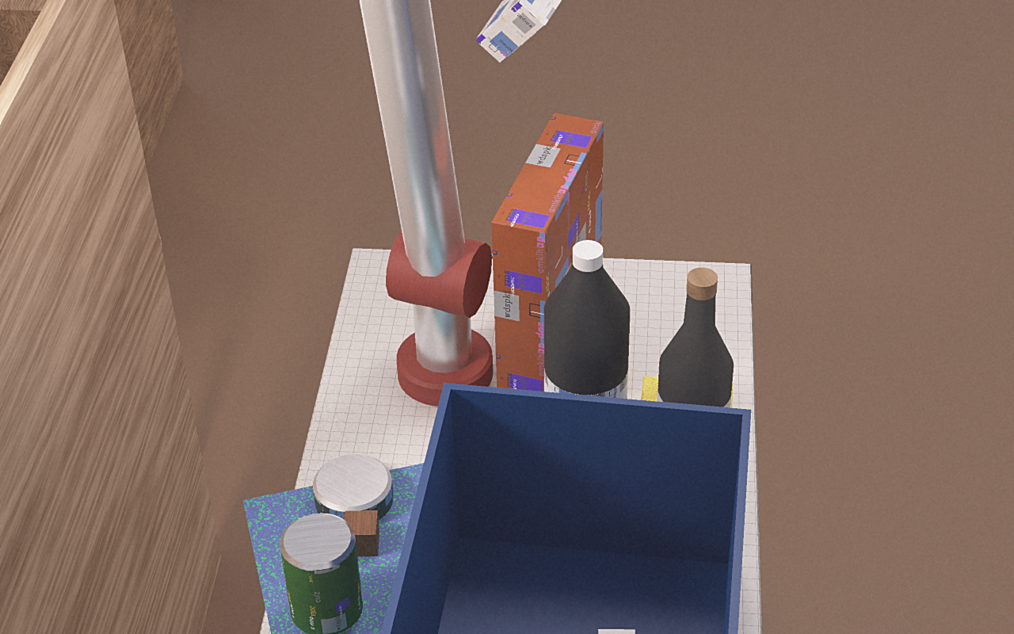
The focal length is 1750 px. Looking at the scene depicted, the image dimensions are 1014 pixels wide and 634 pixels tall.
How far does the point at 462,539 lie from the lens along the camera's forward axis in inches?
73.06

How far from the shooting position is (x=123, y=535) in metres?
2.16

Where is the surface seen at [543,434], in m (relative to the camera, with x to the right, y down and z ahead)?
(0.036, 0.117, 1.737)

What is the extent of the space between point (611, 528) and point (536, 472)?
0.11 m

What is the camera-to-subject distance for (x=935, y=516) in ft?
8.91

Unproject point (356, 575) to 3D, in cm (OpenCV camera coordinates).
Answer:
(-14.9, 25.7, 174.1)

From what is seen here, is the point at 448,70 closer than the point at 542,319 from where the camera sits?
No

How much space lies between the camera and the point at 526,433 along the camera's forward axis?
1740 mm

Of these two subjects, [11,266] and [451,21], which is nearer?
[11,266]

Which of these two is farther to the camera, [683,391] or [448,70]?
[448,70]

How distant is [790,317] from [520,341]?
49.57 inches

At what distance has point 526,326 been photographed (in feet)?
6.21

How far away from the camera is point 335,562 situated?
169.7cm

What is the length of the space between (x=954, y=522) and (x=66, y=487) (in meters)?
1.41

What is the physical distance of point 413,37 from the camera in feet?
5.42

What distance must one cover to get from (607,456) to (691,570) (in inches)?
6.72

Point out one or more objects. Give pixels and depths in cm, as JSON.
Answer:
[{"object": "cube", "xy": [364, 531], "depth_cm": 182.5}, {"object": "can", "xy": [322, 574], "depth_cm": 169.8}]

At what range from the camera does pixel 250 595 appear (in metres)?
2.62
